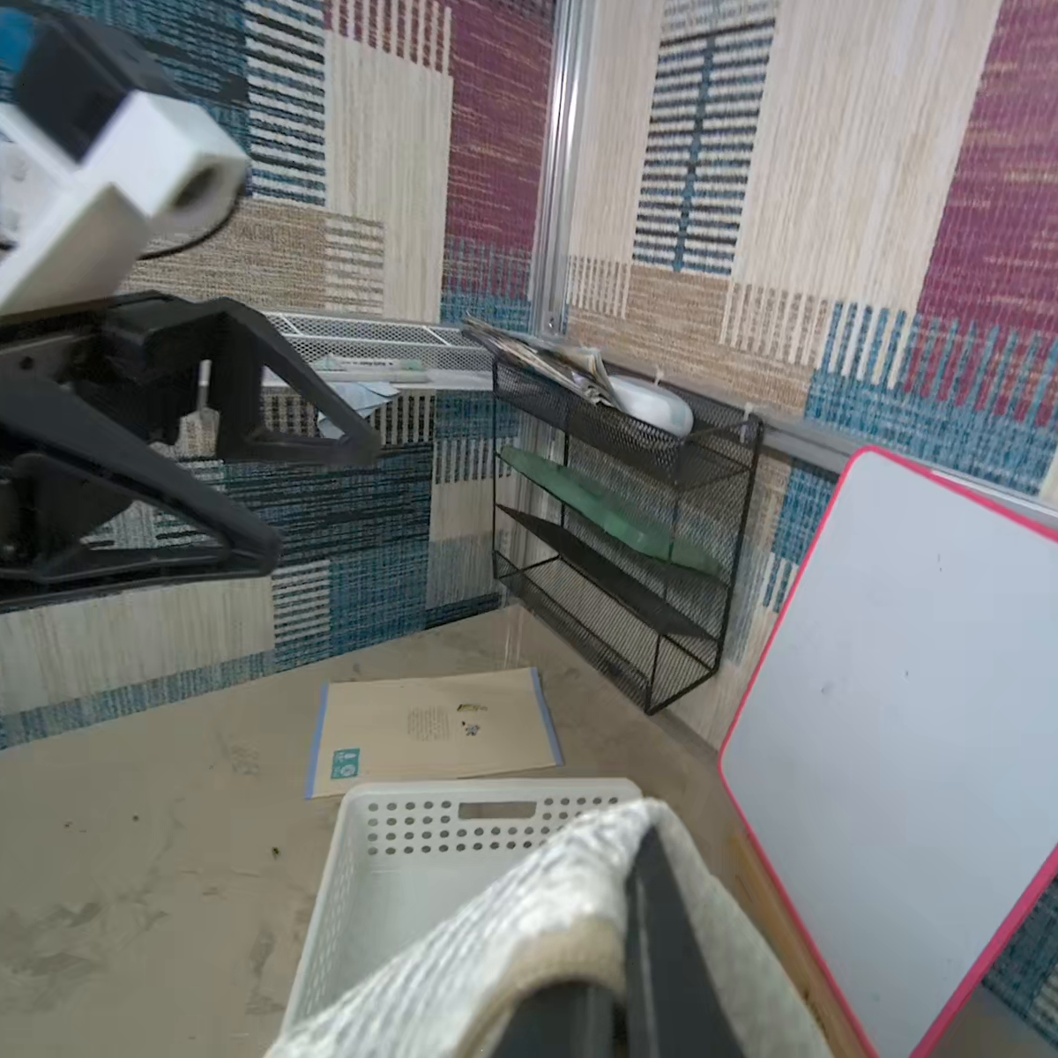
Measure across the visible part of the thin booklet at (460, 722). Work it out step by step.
True size: about 25.7 cm
Edges: (316, 741), (546, 711)
Size in pixels = sqrt((546 - 316)^2 + (741 - 711)^2) = 232 px
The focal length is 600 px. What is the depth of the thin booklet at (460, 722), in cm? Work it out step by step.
Depth = focal length * true size / size in pixels = 600 * 25.7 / 232 = 66.5 cm
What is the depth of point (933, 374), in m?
0.51
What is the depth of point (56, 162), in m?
0.18
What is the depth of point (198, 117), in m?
0.18
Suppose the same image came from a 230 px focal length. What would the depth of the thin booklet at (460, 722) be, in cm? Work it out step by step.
Depth = focal length * true size / size in pixels = 230 * 25.7 / 232 = 25.5 cm
